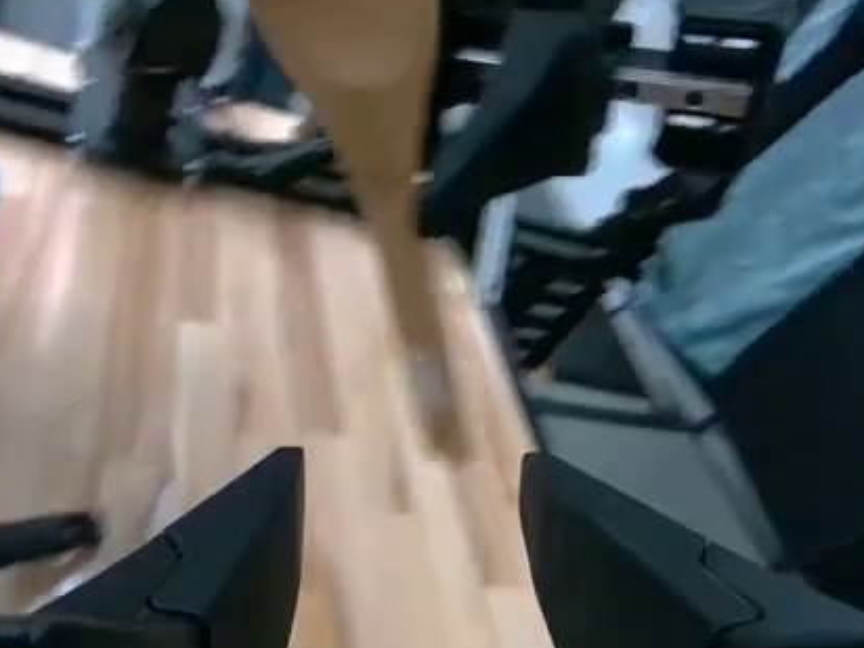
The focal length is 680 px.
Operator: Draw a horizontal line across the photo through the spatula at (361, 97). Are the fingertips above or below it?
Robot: In the photo, the fingertips are below the spatula at (361, 97).
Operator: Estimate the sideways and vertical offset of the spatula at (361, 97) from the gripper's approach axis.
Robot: You'd move 0.9 cm left and 6.3 cm up.
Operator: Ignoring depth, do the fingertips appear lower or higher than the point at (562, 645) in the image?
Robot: The fingertips are higher in the image.
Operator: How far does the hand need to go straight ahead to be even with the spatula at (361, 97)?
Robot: It's 9.6 cm.
